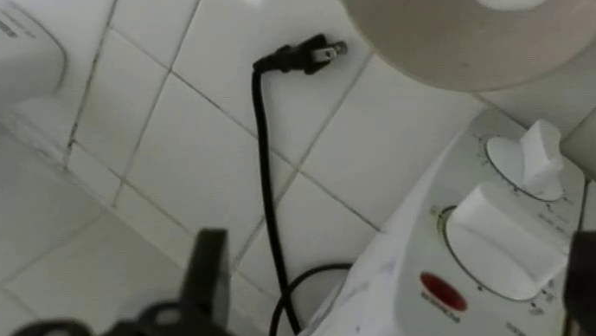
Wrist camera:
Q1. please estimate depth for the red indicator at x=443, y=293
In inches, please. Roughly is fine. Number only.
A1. 8

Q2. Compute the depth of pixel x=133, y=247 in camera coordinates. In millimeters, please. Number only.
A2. 499

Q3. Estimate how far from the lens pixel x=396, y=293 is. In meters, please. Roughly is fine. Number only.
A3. 0.19

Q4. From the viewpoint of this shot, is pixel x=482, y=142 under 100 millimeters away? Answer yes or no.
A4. No

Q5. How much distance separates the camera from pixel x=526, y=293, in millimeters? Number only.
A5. 218

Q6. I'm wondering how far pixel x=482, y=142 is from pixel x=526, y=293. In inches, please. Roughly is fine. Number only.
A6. 4

